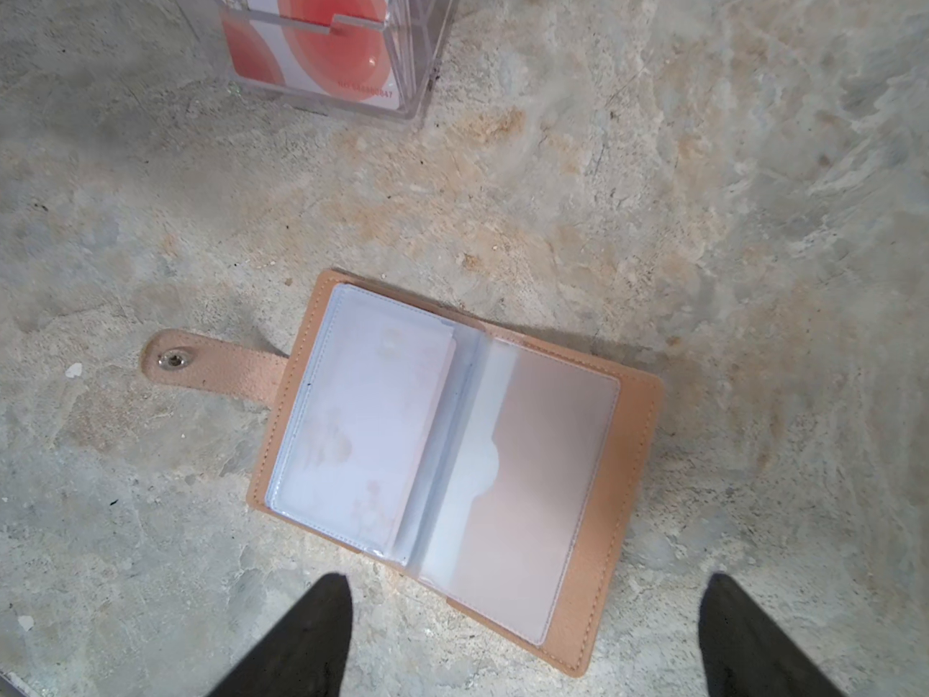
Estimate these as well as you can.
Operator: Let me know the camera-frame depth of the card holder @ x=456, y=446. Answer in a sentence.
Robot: It's roughly 212 mm from the lens.
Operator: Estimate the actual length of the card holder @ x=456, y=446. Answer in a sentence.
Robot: That's around 163 mm.
